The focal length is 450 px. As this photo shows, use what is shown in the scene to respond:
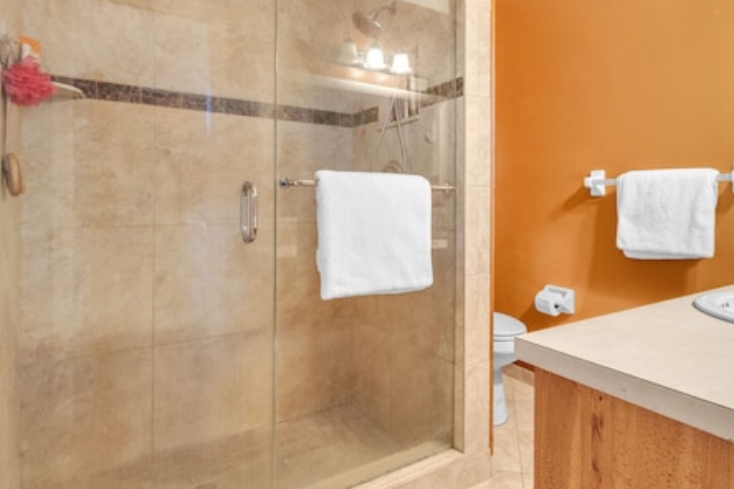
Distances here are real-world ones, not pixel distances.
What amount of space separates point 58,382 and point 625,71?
96.4 inches

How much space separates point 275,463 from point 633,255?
1488mm

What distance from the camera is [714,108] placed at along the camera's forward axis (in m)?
1.47

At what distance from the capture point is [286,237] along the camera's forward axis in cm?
168

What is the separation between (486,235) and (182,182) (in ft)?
3.84

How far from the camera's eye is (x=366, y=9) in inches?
62.4

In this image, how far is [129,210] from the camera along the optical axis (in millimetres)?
1745

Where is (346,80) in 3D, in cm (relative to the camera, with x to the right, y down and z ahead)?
(-7, -61, 162)

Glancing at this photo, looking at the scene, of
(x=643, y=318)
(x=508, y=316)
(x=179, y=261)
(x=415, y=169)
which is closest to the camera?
(x=643, y=318)

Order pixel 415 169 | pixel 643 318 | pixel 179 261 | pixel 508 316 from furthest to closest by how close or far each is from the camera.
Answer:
pixel 508 316 → pixel 179 261 → pixel 415 169 → pixel 643 318

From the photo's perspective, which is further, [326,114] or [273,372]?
[273,372]

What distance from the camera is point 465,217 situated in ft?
5.01

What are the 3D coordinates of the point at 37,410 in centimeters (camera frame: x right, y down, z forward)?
(-107, 54, 167)

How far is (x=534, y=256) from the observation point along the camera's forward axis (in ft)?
7.41

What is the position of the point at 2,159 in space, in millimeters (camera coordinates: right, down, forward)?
(-1012, -248, 1366)

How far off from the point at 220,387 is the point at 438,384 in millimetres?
873

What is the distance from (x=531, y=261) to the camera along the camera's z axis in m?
2.28

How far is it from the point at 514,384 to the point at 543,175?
1.07 metres

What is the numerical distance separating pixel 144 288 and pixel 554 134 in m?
1.90

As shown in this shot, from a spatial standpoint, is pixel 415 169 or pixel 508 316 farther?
pixel 508 316

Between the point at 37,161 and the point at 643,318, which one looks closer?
the point at 643,318

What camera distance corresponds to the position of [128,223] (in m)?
1.75

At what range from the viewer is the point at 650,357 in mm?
622
